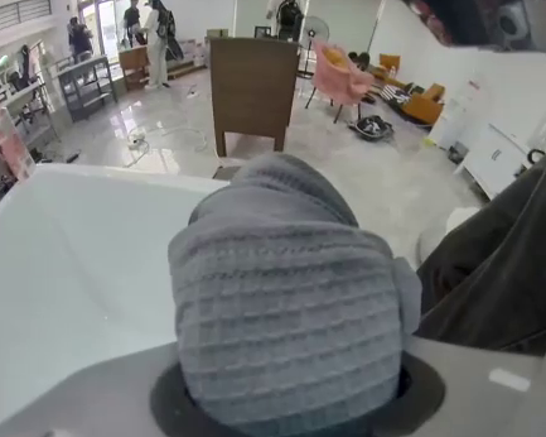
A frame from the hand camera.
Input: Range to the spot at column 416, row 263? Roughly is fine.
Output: The depth is 0.88 m.
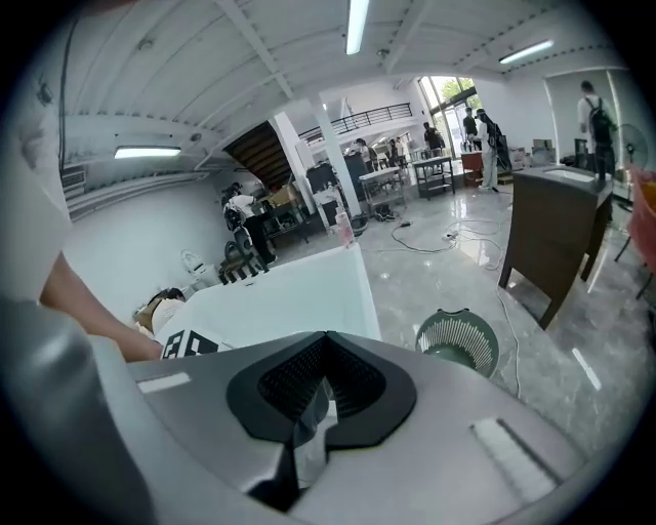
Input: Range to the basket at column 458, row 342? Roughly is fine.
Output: The depth is 0.57 m.
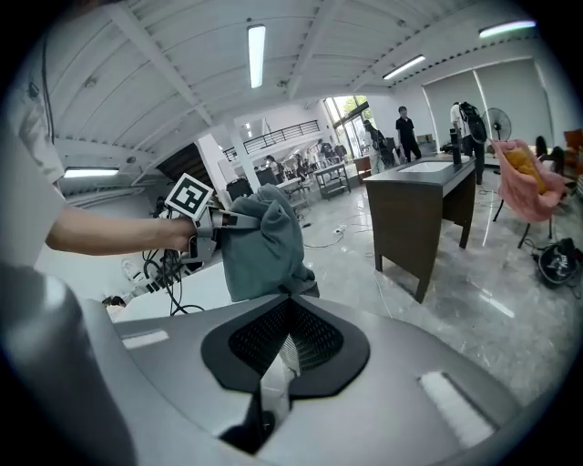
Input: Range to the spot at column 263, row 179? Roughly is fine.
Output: The depth is 3.26 m.
